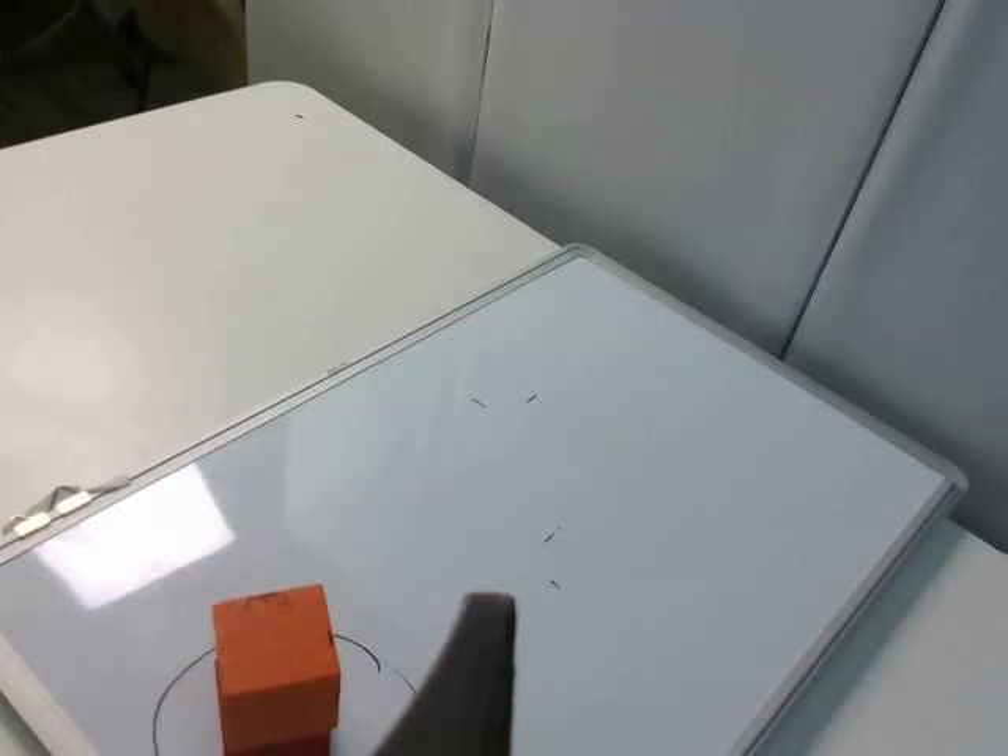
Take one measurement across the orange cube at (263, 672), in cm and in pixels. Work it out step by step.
True span ≈ 5.1 cm
Endpoints: (218, 676), (339, 668)
Span in pixels = √((339 − 218)² + (676 − 668)²) = 121 px
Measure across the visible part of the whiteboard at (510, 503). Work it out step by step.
True span ≈ 58.6 cm
Endpoints: (117, 503), (948, 503)
Span in pixels = 948 − 117 = 831 px
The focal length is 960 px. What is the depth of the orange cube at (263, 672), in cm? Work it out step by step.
Distance from the camera = focal length × true span / span in pixels = 960 × 5.1 / 121 = 40.5 cm
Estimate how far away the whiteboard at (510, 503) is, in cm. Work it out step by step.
Distance from the camera = focal length × true span / span in pixels = 960 × 58.6 / 831 = 67.7 cm
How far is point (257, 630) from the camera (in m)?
0.43
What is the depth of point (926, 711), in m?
0.60
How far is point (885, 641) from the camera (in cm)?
63.1
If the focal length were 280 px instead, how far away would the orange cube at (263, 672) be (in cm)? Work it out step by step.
Distance from the camera = focal length × true span / span in pixels = 280 × 5.1 / 121 = 11.8 cm
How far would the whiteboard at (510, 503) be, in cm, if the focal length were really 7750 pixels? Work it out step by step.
Distance from the camera = focal length × true span / span in pixels = 7750 × 58.6 / 831 = 546.5 cm
